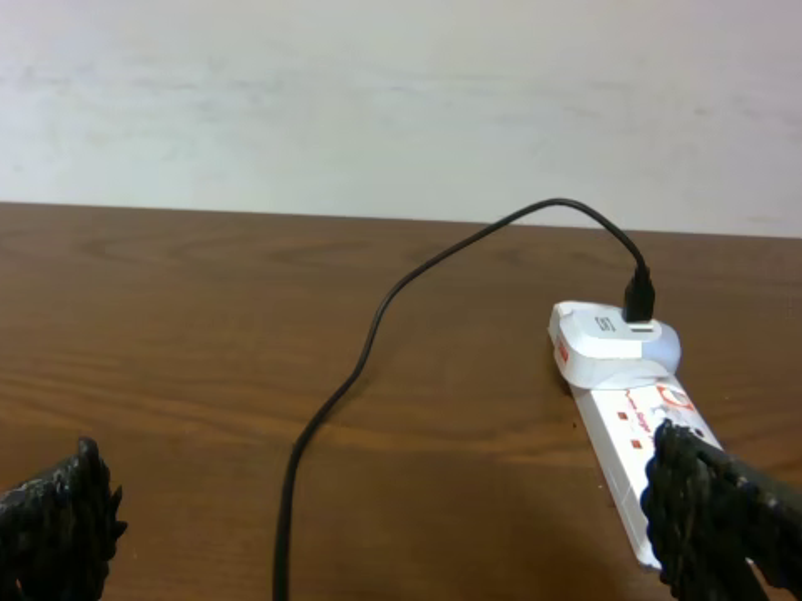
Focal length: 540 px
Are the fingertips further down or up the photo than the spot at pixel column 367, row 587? up
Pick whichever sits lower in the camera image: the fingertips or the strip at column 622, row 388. the fingertips
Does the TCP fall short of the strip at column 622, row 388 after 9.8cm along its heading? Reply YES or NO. YES
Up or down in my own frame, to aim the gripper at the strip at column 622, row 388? down
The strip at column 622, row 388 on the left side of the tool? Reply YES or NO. NO
